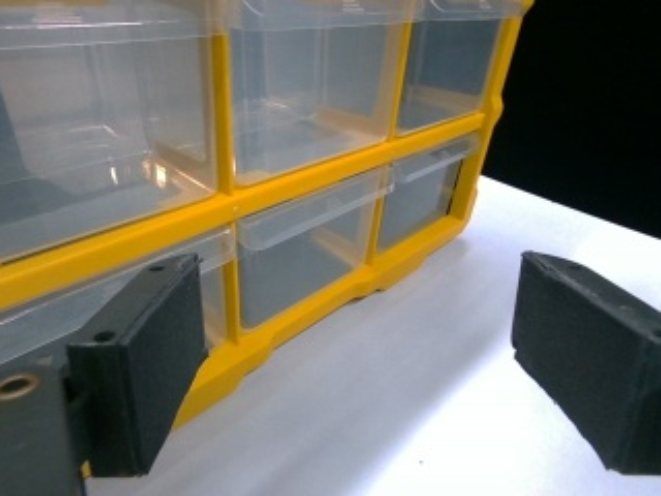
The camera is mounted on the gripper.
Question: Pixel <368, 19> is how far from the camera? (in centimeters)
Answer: about 21.1 centimeters

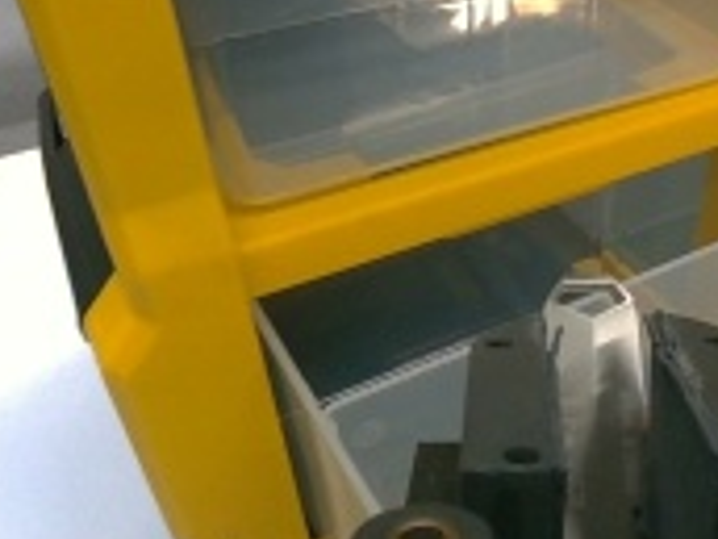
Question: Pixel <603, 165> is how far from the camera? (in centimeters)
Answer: about 17.3 centimeters

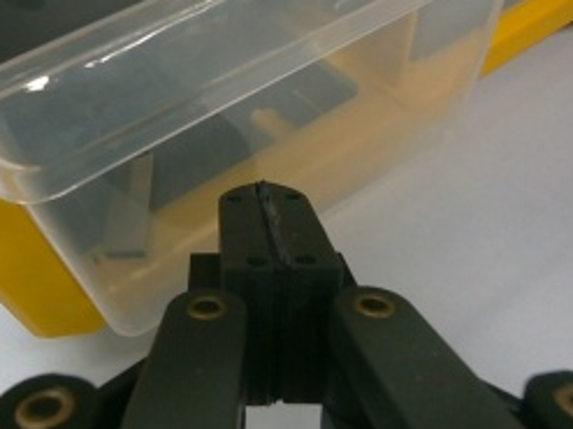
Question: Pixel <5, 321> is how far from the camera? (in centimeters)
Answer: about 14.7 centimeters

